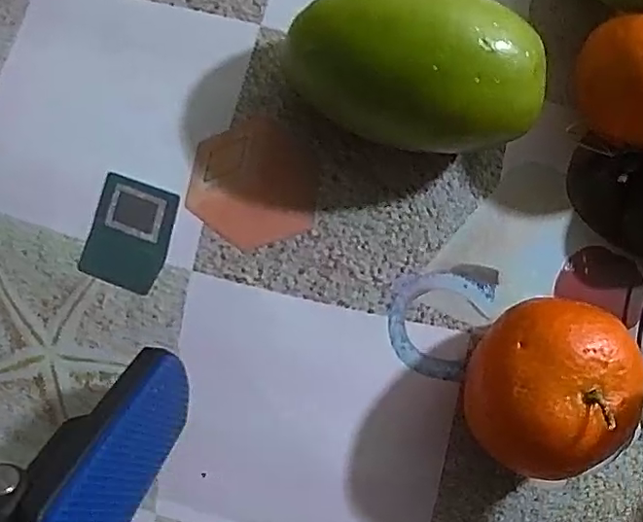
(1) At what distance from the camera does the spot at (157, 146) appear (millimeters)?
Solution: Close to 139mm.
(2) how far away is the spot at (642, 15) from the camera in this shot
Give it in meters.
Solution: About 0.113m.
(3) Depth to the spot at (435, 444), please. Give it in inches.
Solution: Close to 5.5in.
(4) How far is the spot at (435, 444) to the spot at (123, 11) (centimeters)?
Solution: It comes to 13.4cm.
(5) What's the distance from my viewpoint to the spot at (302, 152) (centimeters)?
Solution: Around 14.0cm.
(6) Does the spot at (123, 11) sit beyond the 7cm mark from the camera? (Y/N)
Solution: Y
